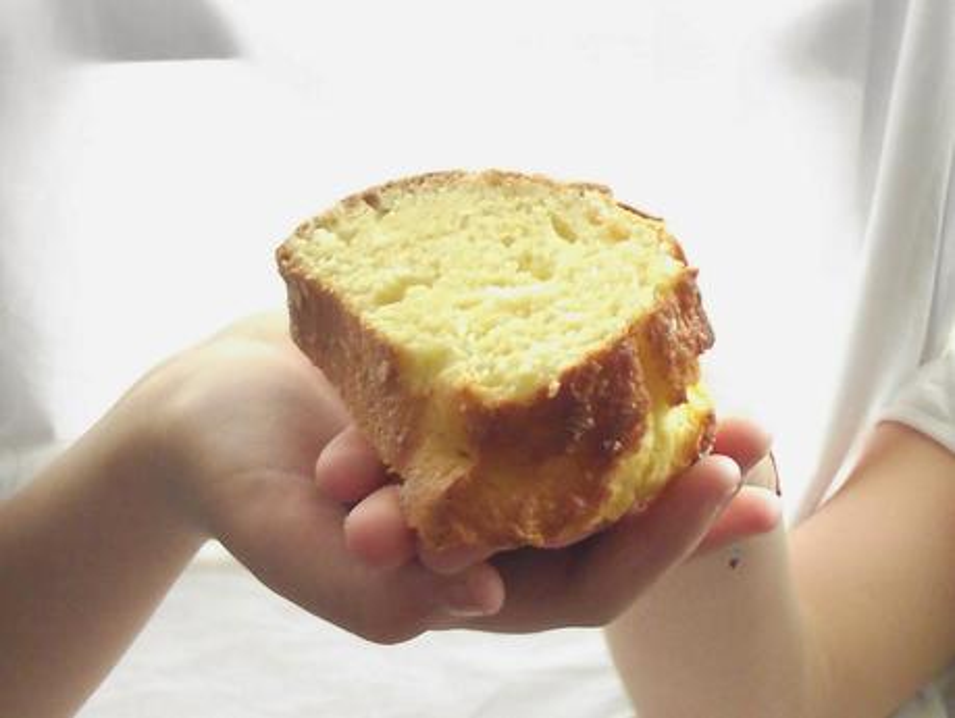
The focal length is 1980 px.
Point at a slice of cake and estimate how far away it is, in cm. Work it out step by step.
Pixel: (506, 350)
Edges: (298, 229), (693, 458)
Size in pixels = √((693 - 298)² + (458 - 229)²) = 457 px
Physical size ≈ 11.8 cm
Depth = focal length · physical size / size in pixels = 1980 · 11.8 / 457 = 51.1 cm
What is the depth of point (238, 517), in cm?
52.9
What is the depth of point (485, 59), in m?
0.748
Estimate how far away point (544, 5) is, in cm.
73.7
